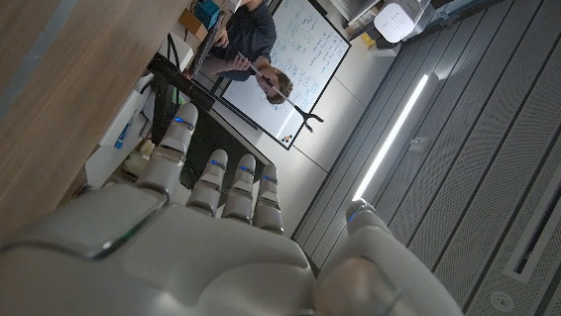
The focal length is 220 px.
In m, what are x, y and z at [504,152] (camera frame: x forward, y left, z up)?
(1.275, -1.280, 0.029)

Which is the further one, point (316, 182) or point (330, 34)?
point (316, 182)

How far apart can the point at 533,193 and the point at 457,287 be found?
55.8 centimetres

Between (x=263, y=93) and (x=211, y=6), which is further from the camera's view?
(x=263, y=93)

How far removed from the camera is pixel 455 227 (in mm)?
1265

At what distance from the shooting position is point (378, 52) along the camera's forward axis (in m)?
2.502

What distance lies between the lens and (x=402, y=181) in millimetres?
1726

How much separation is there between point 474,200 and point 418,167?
1.455 feet

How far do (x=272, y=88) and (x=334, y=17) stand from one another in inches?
52.67

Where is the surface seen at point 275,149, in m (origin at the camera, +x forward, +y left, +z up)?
(2.439, 0.060, 0.088)

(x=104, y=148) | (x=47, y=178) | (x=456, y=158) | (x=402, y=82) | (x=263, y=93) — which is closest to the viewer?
(x=47, y=178)

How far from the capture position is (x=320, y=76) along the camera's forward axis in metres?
2.194

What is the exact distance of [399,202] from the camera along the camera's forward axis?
1.646m

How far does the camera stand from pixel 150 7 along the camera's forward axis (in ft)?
1.203

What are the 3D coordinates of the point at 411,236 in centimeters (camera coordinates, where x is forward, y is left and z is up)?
(144.4, -86.9, -48.1)

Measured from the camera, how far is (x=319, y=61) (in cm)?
217.6

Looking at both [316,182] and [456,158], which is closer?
[456,158]

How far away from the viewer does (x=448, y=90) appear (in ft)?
6.058

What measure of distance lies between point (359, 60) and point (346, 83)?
11.29 inches

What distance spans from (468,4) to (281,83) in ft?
6.365

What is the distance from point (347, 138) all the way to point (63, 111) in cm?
258.8

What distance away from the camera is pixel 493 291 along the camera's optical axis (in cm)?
99.6

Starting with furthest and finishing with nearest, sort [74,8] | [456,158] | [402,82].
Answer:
[402,82]
[456,158]
[74,8]
